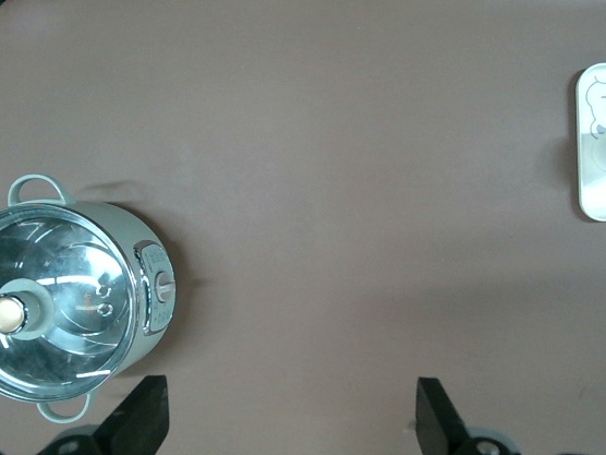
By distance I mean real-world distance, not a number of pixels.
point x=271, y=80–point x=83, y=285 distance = 380mm
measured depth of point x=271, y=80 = 621mm
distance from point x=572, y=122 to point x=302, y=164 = 394mm
